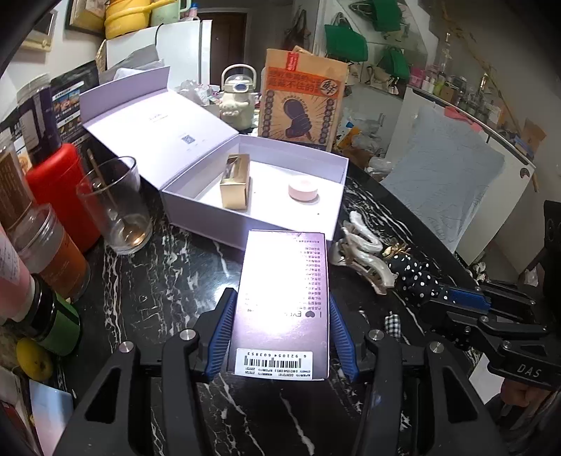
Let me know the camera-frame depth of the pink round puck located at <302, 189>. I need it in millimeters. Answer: 329 millimeters
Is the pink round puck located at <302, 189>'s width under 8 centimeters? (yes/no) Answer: yes
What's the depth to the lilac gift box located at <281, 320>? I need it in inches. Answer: 4.1 inches
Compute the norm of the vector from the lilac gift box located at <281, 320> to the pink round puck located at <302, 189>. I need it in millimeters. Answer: 257 millimeters
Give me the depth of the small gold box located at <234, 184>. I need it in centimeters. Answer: 28.0 centimeters
